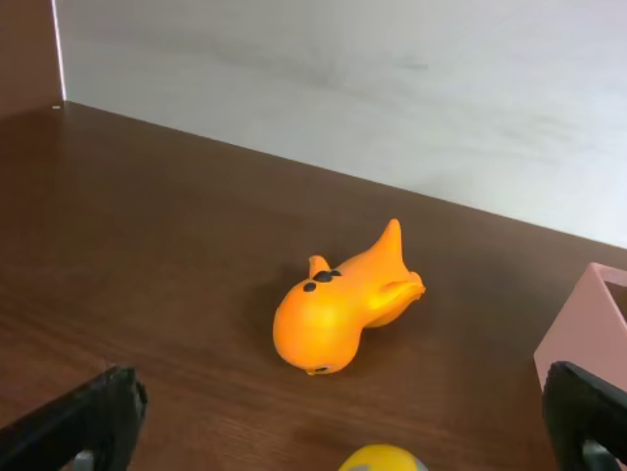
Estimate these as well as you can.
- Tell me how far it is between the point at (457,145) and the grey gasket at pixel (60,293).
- no grey gasket in view
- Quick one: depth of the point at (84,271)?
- about 14.5 in
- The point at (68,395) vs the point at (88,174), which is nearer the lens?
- the point at (68,395)
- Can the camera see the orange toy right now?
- yes
